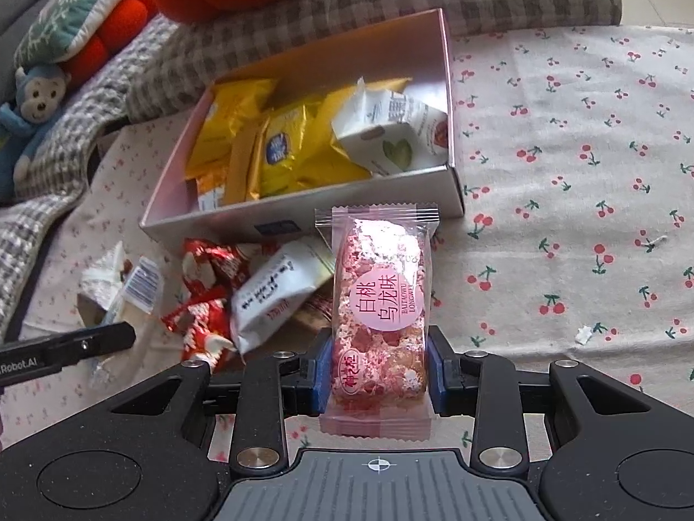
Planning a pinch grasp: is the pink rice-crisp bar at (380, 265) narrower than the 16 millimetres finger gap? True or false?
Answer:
False
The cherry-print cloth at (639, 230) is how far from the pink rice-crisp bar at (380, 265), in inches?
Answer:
6.6 inches
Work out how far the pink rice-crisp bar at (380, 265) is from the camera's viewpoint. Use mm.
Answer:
137 millimetres
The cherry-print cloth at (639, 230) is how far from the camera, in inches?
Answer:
8.2 inches
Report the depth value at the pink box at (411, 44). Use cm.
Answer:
34.8 centimetres
